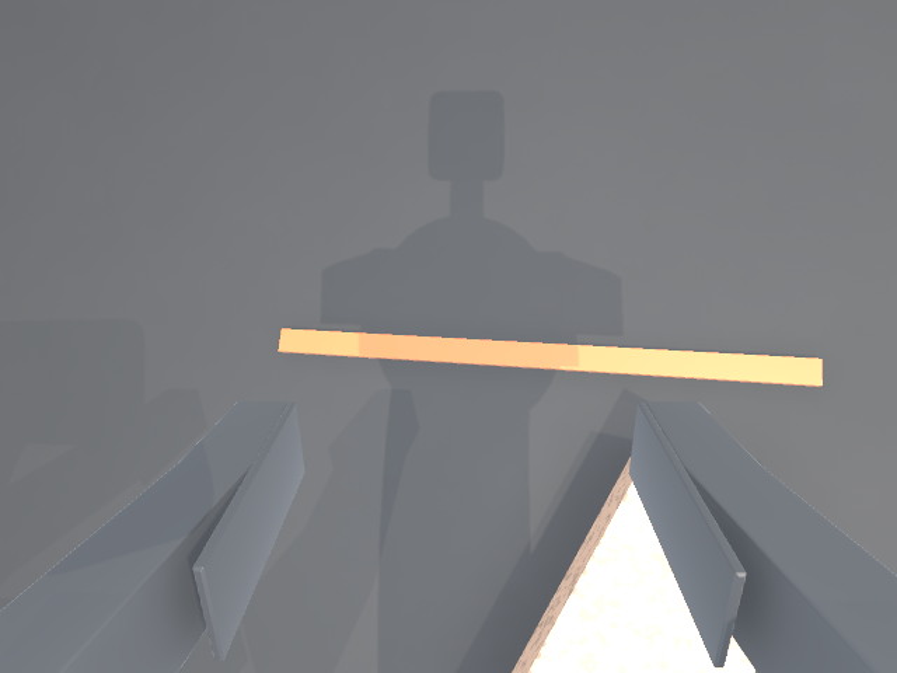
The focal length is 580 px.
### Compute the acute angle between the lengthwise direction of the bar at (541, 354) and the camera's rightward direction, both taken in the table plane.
5 degrees

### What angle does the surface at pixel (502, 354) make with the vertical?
90 degrees

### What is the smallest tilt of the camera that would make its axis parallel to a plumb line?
16 degrees

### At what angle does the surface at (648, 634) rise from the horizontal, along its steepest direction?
0 degrees

